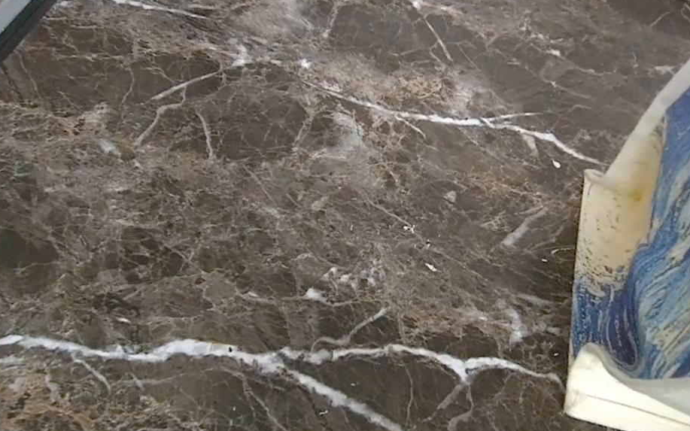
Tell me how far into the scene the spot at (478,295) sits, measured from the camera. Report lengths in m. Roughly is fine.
I'd say 0.29 m.
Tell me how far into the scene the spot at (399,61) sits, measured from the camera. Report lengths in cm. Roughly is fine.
Roughly 37 cm.
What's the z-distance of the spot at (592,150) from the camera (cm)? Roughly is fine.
Close to 34 cm.
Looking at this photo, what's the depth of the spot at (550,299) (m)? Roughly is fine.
Roughly 0.29 m from the viewpoint.
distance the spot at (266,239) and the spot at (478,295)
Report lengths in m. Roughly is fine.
Roughly 0.13 m.
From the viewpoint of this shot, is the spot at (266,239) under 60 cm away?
yes
